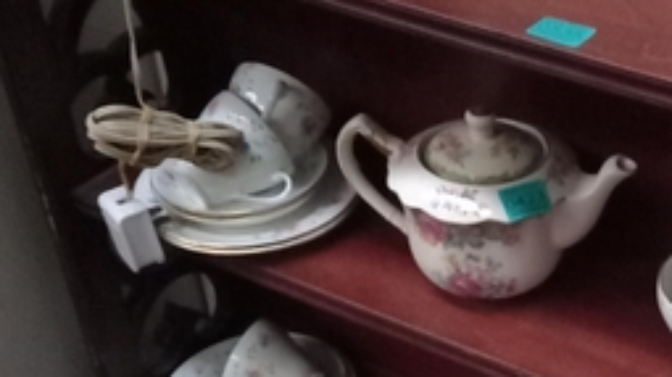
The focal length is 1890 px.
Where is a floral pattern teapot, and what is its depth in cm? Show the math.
Position in the image: (483, 199)
Endpoints: (343, 172), (596, 222)
Span in pixels = sqrt((596 - 343)^2 + (222 - 172)^2) = 258 px
True span: about 20.4 cm
Distance from the camera = focal length * true span / span in pixels = 1890 * 20.4 / 258 = 149.4 cm
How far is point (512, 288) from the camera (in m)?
1.54
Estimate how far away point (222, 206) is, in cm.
159.9
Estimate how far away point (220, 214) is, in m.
1.60
